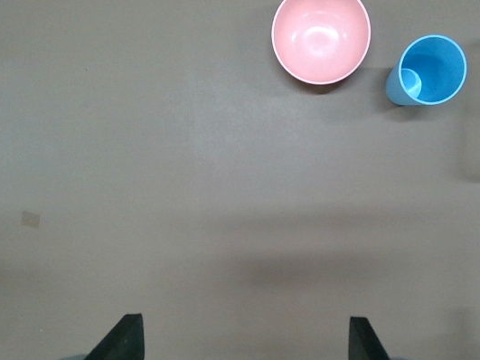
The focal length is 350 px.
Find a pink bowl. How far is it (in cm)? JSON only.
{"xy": [321, 25], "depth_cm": 51.7}
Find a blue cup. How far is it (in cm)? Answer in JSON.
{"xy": [429, 72], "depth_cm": 50.5}
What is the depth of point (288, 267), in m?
0.573
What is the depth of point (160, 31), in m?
0.537
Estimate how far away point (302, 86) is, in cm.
54.1
